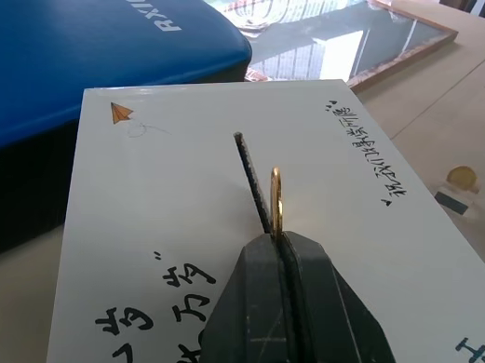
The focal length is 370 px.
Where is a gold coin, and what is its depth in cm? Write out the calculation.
Position in the image: (463, 177)
Opposite edges: (451, 171), (475, 183)
Apparent size = √((475 − 451)² + (183 − 171)²) = 27 px
Physical size ≈ 2.5 cm
Distance from the camera = focal length × physical size / apparent size = 370 × 2.5 / 27 = 34.3 cm
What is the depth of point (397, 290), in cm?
10.8
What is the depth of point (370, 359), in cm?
5.9
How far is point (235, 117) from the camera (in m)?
0.156
